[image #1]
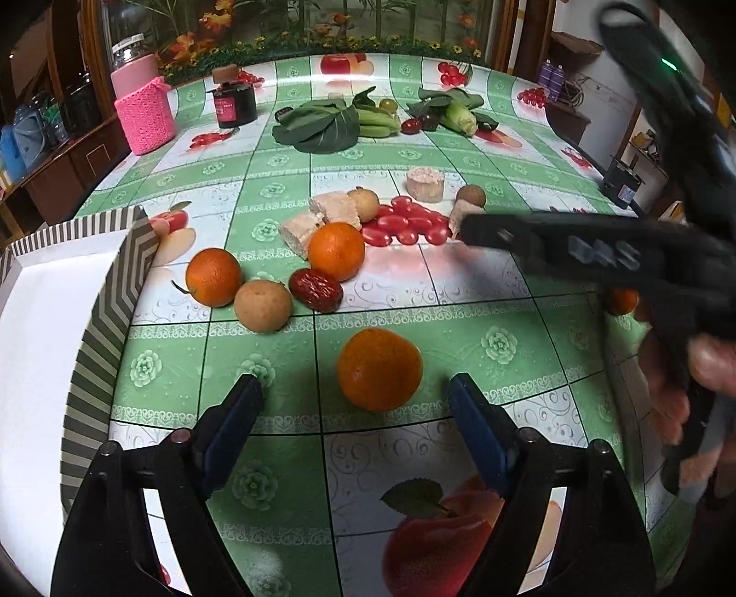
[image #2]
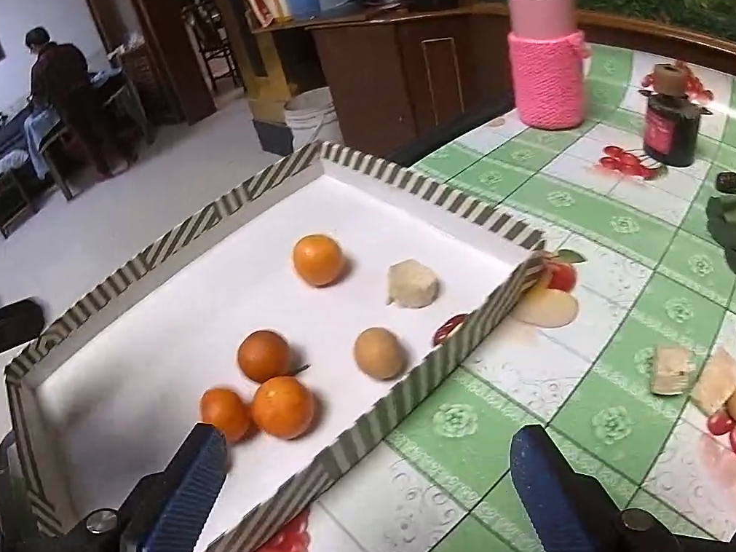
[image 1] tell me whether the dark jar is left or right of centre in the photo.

Left.

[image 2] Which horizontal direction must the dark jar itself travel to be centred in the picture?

Left.

